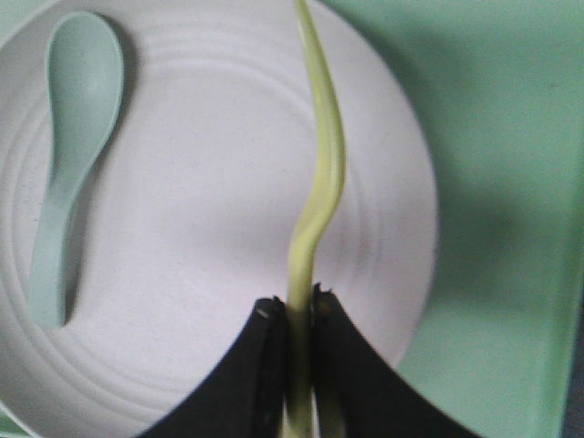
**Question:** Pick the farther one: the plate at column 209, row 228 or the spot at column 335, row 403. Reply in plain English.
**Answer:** I'd go with the plate at column 209, row 228.

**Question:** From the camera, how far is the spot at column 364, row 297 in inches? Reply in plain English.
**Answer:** Around 8.5 in.

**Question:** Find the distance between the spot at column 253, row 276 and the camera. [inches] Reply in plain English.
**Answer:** Maybe 8.7 in.

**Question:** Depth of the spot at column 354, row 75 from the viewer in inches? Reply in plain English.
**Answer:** Looks like 7.6 in.

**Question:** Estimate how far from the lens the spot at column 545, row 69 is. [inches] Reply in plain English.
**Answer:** That's 8.2 in.

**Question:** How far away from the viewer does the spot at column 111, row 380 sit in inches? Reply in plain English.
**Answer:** That's 8.9 in.

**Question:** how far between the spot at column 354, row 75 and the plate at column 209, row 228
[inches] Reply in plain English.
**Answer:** They're about 3.9 in apart.

